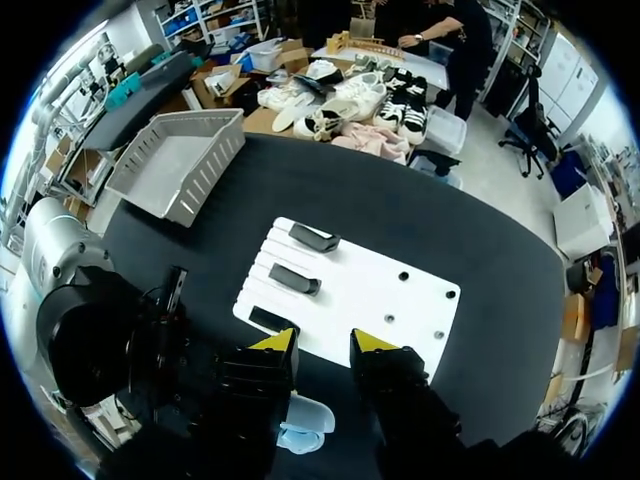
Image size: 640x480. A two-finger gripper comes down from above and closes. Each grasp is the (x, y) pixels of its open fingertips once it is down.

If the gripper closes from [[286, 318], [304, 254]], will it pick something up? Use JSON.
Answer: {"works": false, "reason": "blocked"}

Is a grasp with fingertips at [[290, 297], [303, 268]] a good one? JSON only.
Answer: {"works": true}

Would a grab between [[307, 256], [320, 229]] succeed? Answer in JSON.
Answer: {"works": true}

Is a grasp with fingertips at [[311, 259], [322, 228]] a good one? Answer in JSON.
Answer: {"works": true}

